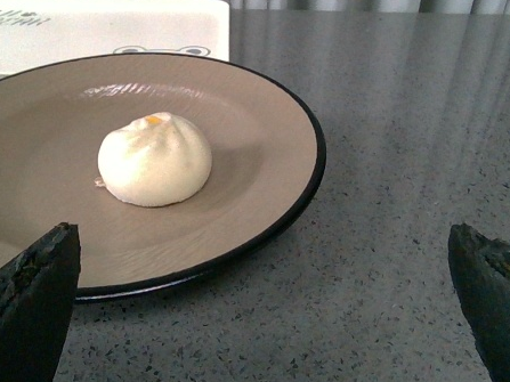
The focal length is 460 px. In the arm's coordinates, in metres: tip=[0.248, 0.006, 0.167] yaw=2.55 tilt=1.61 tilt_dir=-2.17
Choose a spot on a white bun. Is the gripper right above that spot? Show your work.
White bun: pixel (155, 160)
Going straight down, the gripper lands: below the image
Offset right in the image: about -0.041 m
Offset up in the image: about 0.116 m
Image right, in the arm's axes = (cos(yaw), sin(yaw)) = (cos(2.55), sin(2.55)) = (-0.830, 0.558)
Image up, in the arm's axes = (-sin(yaw), cos(yaw)) = (-0.558, -0.830)
Move = offset right * image right + offset up * image up = -0.041 * (-0.830, 0.558) + 0.116 * (-0.558, -0.830) = (-0.031, -0.119) m
Goal = tip + move = (0.248, 0.006) + (-0.031, -0.119) = (0.217, -0.113) m
Length of the move = sqrt((-0.031)^2 + (-0.119)^2) = 0.123 m
Lined up (within 0.02 m)? 0.123 >= 0.02, so no
